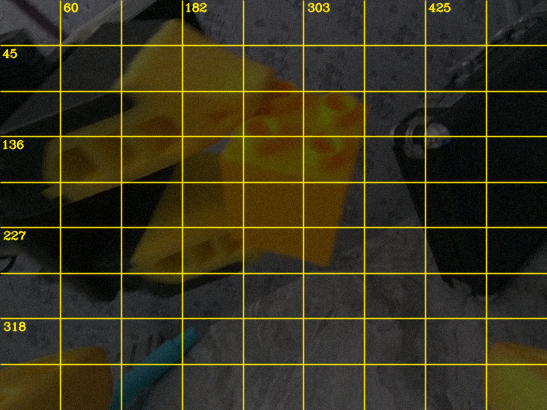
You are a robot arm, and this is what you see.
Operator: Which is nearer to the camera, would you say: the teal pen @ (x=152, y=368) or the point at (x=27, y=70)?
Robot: the point at (x=27, y=70)
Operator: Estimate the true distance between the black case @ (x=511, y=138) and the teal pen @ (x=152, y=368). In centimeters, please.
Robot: about 52.0 centimetres
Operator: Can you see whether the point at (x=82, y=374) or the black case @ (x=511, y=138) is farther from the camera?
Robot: the black case @ (x=511, y=138)
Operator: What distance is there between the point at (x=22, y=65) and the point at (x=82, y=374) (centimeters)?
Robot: about 10.6 centimetres
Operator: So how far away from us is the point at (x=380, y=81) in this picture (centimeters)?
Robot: about 58.4 centimetres
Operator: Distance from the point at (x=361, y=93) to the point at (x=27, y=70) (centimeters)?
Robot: about 50.7 centimetres
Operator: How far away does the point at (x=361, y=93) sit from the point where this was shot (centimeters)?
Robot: about 58.6 centimetres
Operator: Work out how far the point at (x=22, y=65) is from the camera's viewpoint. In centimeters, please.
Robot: about 13.8 centimetres
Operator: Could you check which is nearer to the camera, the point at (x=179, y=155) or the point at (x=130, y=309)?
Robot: the point at (x=179, y=155)
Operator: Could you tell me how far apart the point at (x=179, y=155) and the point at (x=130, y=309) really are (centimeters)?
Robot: about 60.5 centimetres
